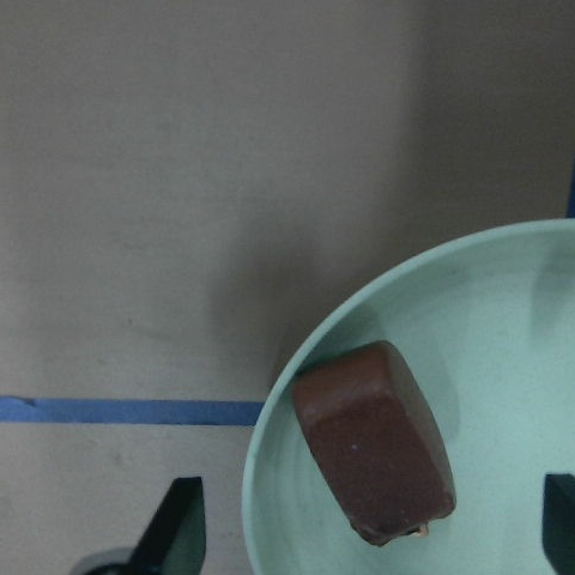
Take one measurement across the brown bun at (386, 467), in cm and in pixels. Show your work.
Physical span ≈ 6.0 cm
Opposite edges: (338, 356), (414, 532)
Apparent span = √((414 − 338)² + (532 − 356)²) = 192 px
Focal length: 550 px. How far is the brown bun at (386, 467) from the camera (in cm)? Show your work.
Distance from the camera = focal length × physical span ÷ apparent span = 550 × 6.0 ÷ 192 = 17.2 cm
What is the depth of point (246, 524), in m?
0.186
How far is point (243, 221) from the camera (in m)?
0.184
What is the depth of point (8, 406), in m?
0.201
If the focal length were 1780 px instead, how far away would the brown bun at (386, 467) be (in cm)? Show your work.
Distance from the camera = focal length × physical span ÷ apparent span = 1780 × 6.0 ÷ 192 = 55.6 cm
